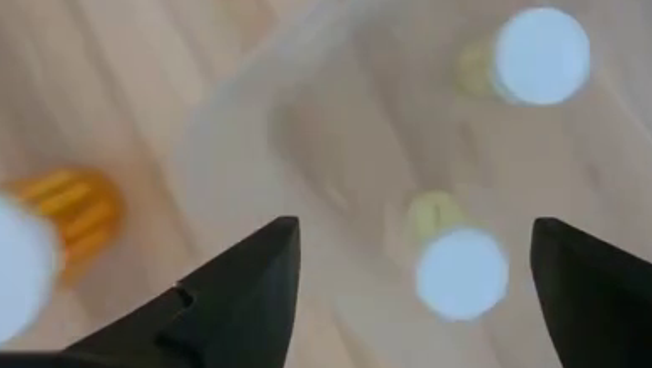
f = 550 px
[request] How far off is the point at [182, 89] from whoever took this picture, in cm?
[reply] 21.4 cm
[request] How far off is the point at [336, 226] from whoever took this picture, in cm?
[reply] 22.2 cm
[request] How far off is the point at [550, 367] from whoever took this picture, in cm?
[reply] 23.2 cm
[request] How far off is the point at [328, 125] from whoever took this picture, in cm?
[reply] 21.5 cm
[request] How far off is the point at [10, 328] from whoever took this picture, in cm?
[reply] 16.1 cm
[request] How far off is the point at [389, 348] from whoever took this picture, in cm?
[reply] 23.2 cm
